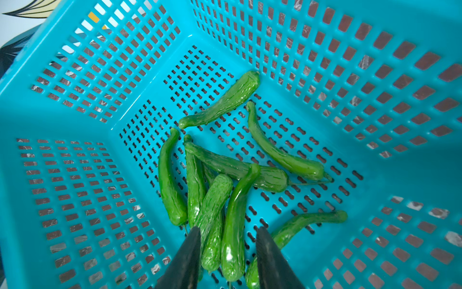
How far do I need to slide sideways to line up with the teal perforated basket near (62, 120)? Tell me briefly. Estimate: 0.205 meters to the left.
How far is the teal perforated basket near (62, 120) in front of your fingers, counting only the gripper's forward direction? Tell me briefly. About 0.126 meters, forward only.
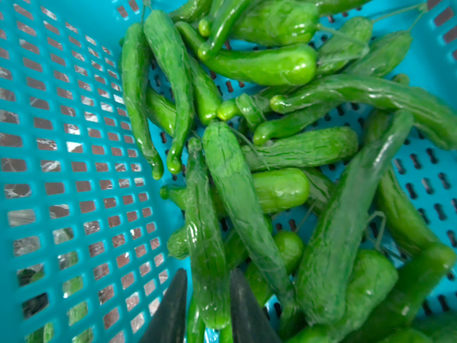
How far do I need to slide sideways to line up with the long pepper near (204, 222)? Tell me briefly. Estimate: 0.002 meters to the left.
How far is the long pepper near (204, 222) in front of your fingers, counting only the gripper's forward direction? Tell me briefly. About 0.020 meters, forward only.
